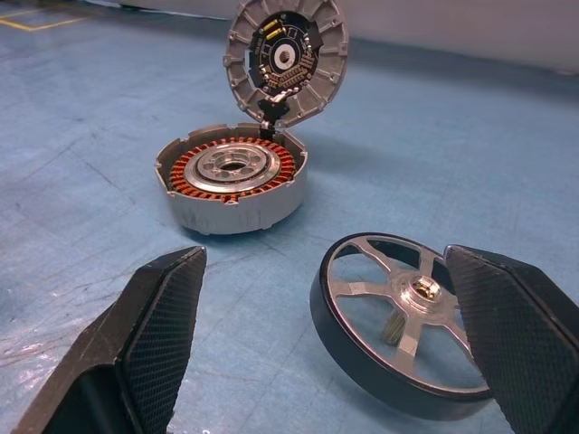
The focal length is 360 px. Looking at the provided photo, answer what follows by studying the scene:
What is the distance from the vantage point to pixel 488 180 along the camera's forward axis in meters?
0.261

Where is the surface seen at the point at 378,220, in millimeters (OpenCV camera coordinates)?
(60, 1, 228)

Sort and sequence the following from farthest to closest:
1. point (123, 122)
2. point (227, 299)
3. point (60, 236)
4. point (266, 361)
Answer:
1. point (123, 122)
2. point (60, 236)
3. point (227, 299)
4. point (266, 361)

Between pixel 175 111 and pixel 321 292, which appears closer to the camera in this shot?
pixel 321 292

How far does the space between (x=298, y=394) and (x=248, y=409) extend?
0.021 metres

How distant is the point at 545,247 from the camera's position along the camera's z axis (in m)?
0.208

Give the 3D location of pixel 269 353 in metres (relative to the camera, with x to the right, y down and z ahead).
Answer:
(-0.007, 0.060, 0.159)

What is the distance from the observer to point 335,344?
0.431ft

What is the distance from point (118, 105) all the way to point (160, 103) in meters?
0.043

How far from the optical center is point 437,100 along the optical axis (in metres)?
0.368

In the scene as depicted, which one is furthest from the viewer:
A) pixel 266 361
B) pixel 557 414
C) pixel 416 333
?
pixel 266 361

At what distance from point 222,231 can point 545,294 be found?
0.529 feet

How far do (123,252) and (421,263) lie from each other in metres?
0.163

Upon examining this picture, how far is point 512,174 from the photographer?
267 mm

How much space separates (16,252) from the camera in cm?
20.7

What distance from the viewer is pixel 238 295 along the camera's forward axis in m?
0.183

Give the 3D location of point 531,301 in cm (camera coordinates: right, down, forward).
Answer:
(4.8, 1.6, 6.9)

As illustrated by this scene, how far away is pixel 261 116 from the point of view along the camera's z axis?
255 millimetres

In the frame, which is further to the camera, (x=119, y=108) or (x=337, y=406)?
(x=119, y=108)

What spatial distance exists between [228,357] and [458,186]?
197 mm

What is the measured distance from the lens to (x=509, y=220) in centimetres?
22.7

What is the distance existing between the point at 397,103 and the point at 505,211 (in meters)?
0.175

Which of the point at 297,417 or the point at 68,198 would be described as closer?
the point at 297,417
